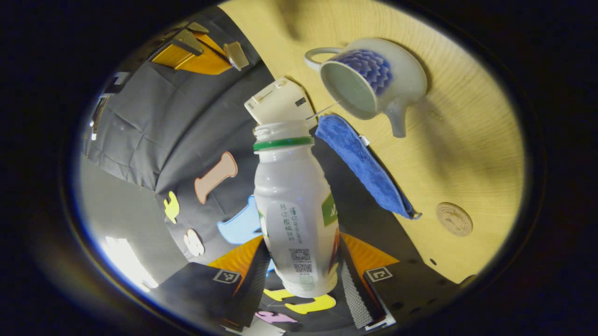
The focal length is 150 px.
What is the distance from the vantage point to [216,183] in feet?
2.130

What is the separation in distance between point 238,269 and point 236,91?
921 millimetres

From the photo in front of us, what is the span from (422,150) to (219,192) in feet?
2.492

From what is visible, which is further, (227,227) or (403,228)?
(227,227)

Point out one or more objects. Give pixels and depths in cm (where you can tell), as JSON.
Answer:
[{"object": "water bottle", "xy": [294, 205]}, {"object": "teapot lid", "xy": [235, 54]}, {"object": "toaster", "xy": [279, 101], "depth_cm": 35.2}]

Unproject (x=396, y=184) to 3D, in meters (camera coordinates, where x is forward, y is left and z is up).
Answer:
(0.329, -0.249, -0.040)

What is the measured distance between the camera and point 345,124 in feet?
1.047

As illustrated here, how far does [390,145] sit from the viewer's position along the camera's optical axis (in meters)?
0.252

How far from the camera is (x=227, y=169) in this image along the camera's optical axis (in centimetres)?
63.8

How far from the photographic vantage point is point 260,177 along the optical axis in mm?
90

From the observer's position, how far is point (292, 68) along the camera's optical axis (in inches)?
12.19

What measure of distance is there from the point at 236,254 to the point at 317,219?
0.070 metres

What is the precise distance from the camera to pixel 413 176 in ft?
0.801

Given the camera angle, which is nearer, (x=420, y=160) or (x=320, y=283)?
(x=320, y=283)

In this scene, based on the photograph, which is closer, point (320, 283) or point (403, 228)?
point (320, 283)

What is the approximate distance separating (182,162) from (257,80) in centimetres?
73.9

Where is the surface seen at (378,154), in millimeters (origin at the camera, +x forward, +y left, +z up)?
(319, -186, 45)

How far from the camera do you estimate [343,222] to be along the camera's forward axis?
1.604 feet
